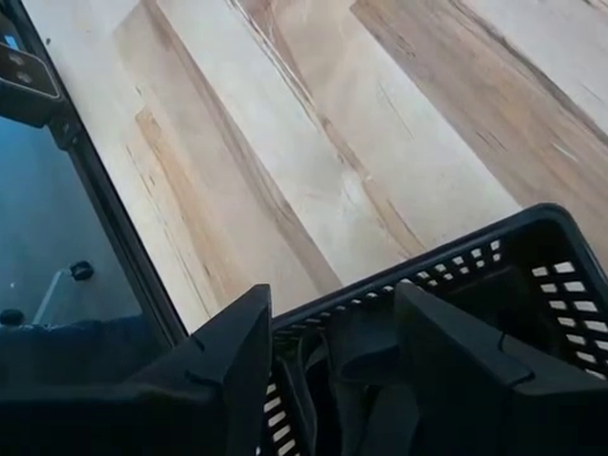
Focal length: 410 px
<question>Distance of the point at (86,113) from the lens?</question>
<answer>29.2 cm</answer>
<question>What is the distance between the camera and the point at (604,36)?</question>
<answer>17.5 cm</answer>
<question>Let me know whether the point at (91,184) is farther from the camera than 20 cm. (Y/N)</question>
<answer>Y</answer>
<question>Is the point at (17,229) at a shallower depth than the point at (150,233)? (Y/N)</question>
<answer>N</answer>
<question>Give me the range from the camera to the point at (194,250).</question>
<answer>24.6 cm</answer>
